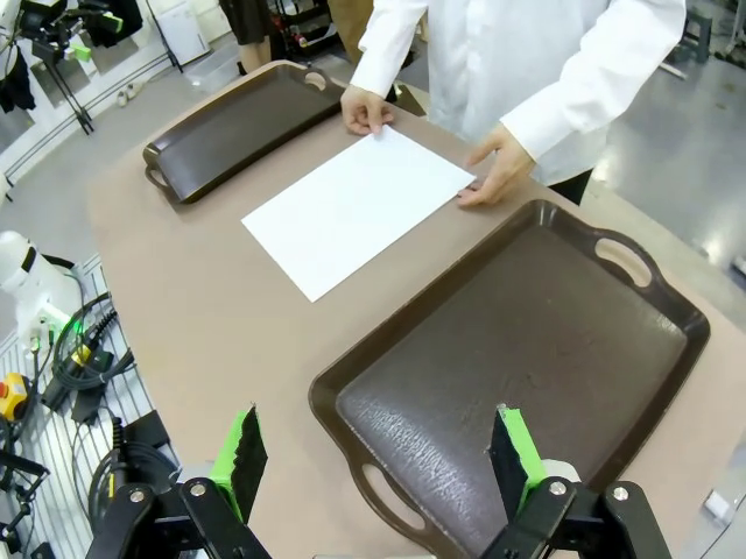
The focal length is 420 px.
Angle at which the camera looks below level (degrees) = 54
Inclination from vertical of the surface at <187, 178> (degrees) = 89
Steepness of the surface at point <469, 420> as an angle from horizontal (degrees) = 0
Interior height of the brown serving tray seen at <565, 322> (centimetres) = 2.1
